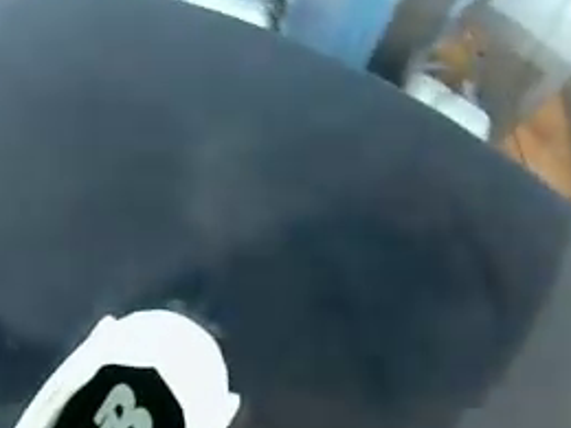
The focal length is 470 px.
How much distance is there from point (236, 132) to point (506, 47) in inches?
38.67

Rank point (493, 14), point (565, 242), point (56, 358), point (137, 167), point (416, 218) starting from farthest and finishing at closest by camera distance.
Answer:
point (493, 14) → point (565, 242) → point (416, 218) → point (137, 167) → point (56, 358)

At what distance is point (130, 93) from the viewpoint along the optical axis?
1.057 ft

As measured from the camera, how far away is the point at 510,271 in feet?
1.110

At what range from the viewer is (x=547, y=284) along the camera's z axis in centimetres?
34.4

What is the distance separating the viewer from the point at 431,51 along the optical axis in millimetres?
756

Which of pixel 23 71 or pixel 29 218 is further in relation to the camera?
pixel 23 71

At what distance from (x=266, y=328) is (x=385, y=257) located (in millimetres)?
97

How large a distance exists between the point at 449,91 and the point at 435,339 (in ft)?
2.780

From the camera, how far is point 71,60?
1.064ft

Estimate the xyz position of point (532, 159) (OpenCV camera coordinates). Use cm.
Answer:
(86.9, -22.2, 146.5)

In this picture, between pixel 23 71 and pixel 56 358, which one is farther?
pixel 23 71

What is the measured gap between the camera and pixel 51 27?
334 millimetres

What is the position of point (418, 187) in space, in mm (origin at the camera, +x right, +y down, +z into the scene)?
(101, -22, 344)

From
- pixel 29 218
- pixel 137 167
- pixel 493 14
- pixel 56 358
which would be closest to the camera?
pixel 56 358

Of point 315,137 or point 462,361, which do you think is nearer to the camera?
point 462,361

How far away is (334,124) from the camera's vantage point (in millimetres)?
348

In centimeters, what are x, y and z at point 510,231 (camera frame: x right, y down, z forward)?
(18.6, 0.7, 35.2)

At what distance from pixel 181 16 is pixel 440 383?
0.344 m

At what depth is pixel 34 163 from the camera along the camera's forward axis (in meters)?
0.286

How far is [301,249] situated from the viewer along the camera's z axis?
0.304m

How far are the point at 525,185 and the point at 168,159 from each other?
0.301 metres

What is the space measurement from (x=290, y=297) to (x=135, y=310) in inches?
3.83
